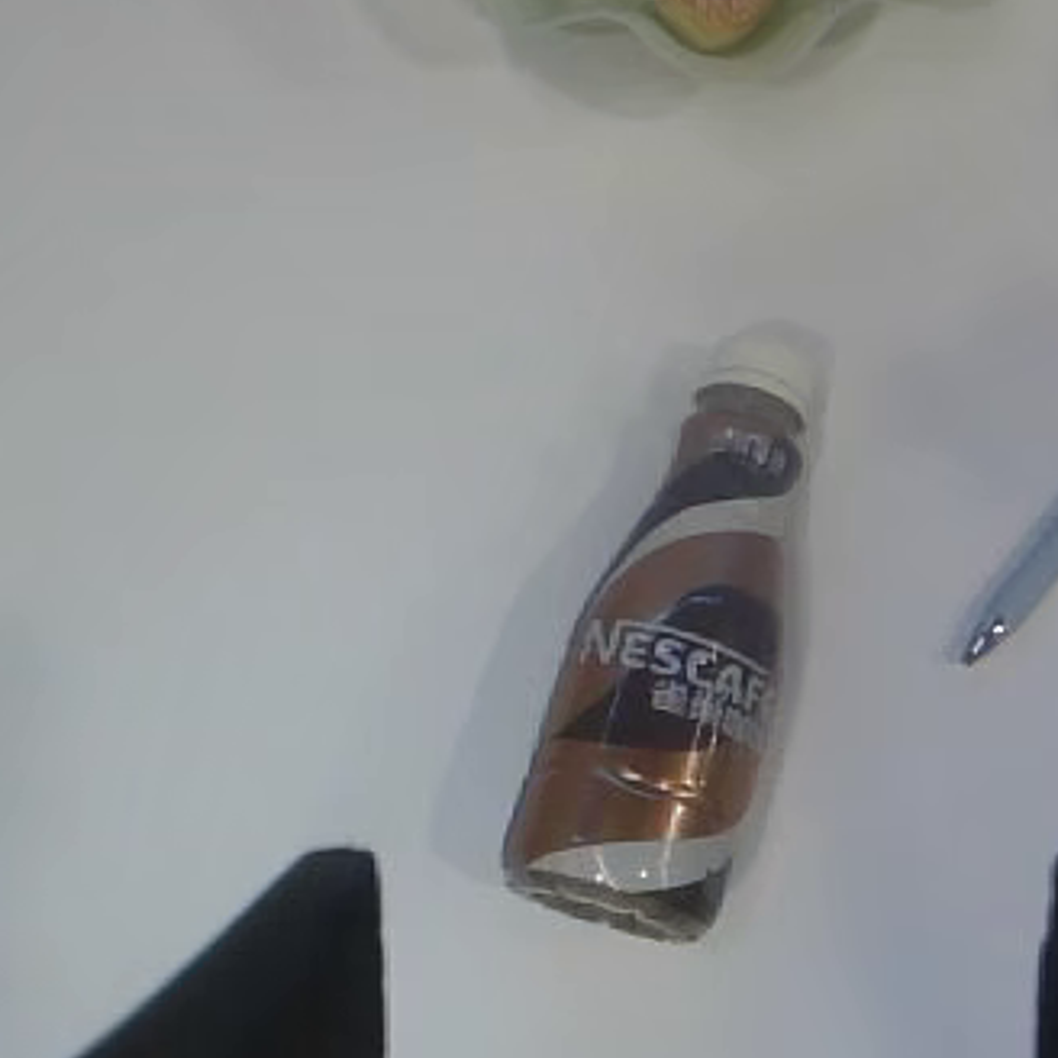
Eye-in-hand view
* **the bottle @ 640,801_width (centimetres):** 5.3
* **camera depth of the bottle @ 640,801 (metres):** 0.384
